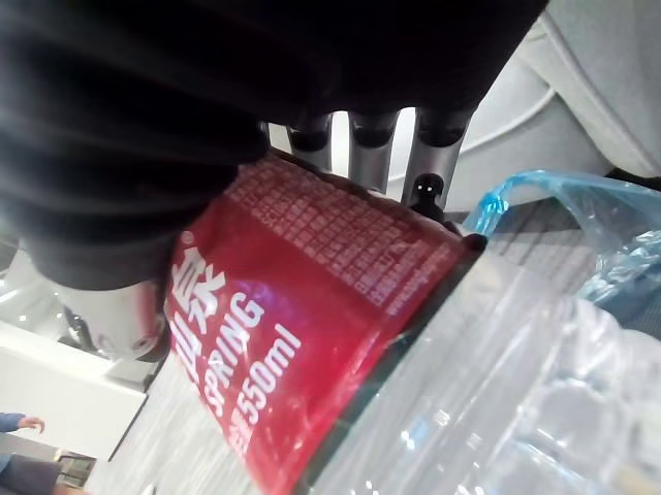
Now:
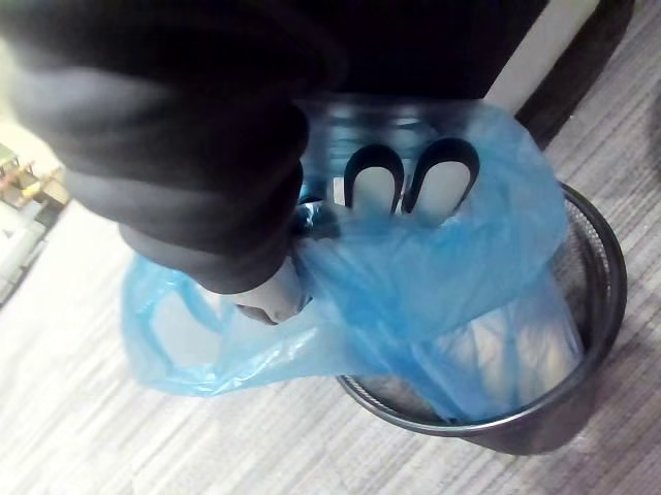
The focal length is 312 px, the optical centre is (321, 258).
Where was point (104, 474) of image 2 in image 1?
out of view
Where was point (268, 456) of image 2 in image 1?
out of view
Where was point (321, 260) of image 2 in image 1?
moved
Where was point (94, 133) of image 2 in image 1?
moved
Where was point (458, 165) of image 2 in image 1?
moved
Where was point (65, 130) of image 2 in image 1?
moved
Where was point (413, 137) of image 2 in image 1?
moved
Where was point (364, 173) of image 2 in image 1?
moved
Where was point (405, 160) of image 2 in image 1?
moved
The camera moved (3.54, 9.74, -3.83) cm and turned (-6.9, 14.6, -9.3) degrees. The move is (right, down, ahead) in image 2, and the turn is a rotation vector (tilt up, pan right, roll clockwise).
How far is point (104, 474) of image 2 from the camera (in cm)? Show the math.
Same point in image 1: out of view, so can't triangulate
Depth by eye ≈ 79.7 cm
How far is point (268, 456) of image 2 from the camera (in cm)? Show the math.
Same point in image 1: out of view, so can't triangulate
Depth by eye ≈ 55.6 cm
